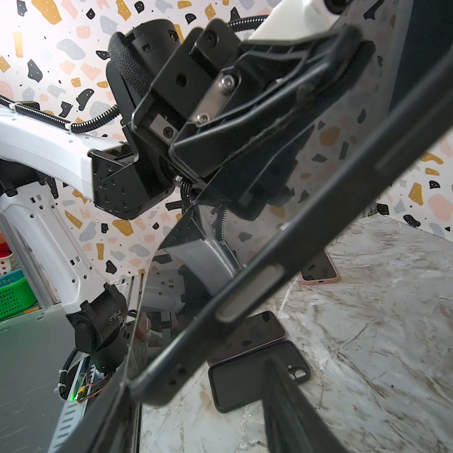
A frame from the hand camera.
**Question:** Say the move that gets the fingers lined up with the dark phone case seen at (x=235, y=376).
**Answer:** Right 6 centimetres, down 30 centimetres.

